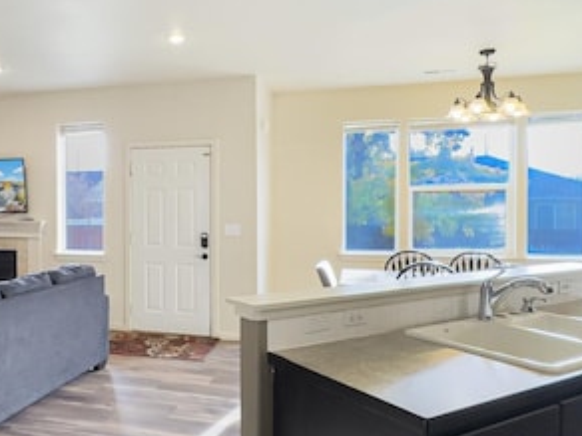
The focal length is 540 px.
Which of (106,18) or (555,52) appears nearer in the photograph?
(106,18)

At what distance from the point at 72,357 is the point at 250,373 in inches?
101

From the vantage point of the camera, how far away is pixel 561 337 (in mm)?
2229

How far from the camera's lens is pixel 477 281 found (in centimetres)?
239

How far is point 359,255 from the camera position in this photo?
612 centimetres

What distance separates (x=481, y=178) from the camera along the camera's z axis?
240 inches

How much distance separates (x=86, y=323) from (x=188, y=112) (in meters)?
2.50

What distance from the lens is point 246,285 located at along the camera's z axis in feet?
17.7

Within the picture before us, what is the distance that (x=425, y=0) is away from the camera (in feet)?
11.8

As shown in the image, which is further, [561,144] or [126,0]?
[561,144]

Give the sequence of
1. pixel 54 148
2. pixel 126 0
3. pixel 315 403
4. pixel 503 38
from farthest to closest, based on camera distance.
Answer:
1. pixel 54 148
2. pixel 503 38
3. pixel 126 0
4. pixel 315 403

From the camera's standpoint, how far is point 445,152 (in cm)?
614

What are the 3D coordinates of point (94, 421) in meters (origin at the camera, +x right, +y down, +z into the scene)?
(-1.24, 1.27, 3.22)

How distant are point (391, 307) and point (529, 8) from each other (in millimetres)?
2727

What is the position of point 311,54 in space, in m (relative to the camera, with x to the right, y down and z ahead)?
(0.13, -1.40, 4.73)

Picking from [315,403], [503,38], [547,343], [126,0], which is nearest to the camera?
[315,403]

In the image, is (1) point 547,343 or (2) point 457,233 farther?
(2) point 457,233

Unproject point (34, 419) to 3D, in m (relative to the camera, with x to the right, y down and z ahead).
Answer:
(-1.62, 1.27, 3.20)

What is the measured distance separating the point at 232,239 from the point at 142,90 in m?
1.87

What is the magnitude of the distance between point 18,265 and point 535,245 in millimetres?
5545

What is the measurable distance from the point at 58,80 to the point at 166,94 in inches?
43.8

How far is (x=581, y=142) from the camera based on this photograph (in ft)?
19.8

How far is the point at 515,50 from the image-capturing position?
16.2ft
